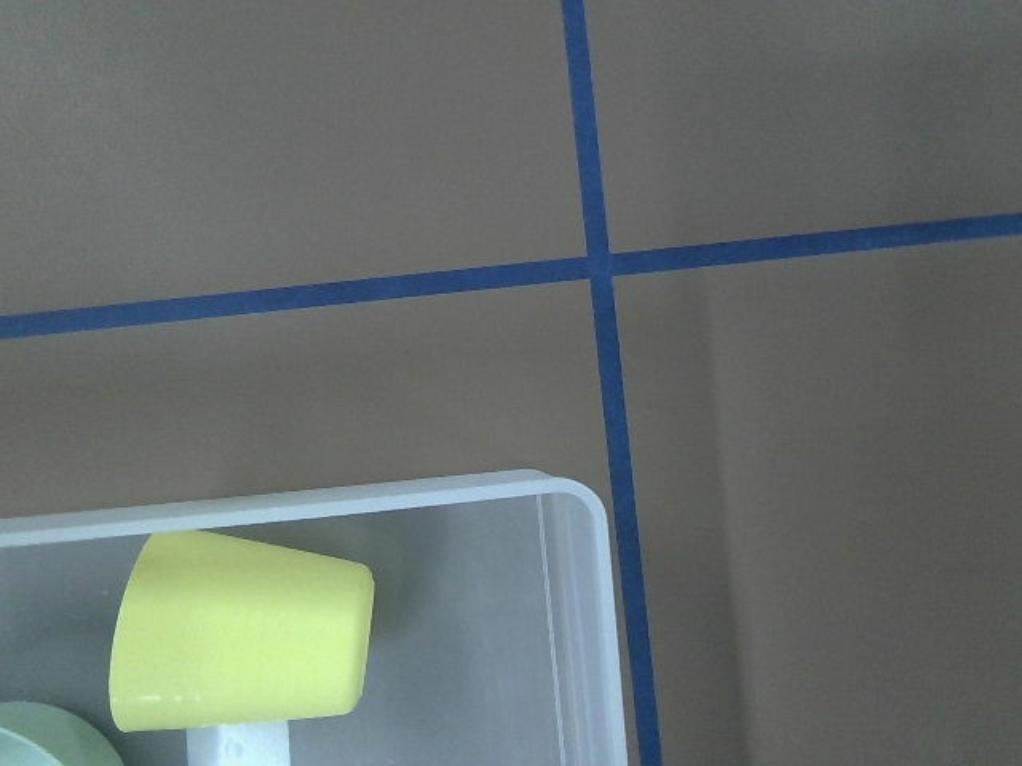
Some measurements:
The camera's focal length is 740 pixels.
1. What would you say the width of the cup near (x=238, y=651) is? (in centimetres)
It's about 8.8 cm across.
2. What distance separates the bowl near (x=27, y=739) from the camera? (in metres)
Somewhere near 0.300 m.
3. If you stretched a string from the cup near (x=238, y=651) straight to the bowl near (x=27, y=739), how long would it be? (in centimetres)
Just about 11.6 cm.
